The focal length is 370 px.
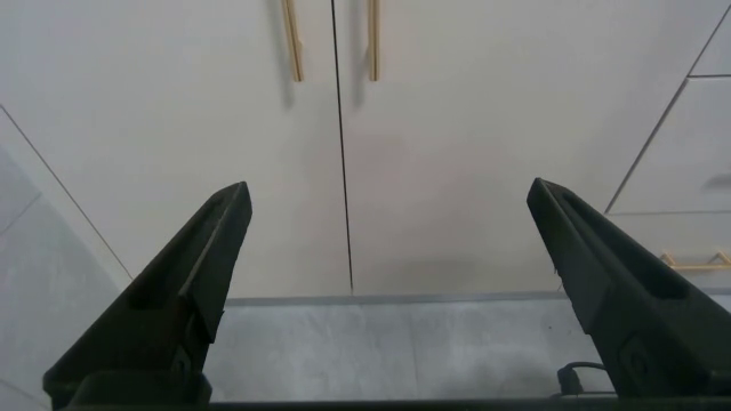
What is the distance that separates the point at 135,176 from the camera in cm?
49.5

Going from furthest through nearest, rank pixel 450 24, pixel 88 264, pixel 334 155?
pixel 88 264, pixel 334 155, pixel 450 24

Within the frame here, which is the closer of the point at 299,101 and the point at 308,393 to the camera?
the point at 299,101

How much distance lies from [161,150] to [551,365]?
758mm

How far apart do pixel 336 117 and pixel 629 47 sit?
319 mm

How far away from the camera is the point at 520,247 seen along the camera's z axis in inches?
24.54

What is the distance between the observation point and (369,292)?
71.3 centimetres

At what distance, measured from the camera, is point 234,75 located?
399 millimetres

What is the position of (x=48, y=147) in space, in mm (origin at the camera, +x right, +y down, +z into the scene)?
(-379, -75, 463)

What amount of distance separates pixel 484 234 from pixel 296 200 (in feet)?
0.98

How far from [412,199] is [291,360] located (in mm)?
427

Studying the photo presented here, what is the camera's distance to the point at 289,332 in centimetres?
78.3

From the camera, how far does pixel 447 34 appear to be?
0.38m

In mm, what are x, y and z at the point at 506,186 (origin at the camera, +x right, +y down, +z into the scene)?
(204, -31, 525)

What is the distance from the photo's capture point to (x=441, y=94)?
42.1 centimetres

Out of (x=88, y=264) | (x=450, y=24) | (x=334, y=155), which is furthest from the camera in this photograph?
(x=88, y=264)

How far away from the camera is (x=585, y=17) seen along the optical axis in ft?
1.21

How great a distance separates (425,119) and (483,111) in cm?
6.8

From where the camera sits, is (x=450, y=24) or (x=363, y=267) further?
(x=363, y=267)

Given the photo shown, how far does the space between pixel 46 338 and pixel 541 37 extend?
2.440ft

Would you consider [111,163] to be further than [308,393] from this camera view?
No

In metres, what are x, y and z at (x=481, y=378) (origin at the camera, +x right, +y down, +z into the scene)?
(0.229, 0.319, 0.708)

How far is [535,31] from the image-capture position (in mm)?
376
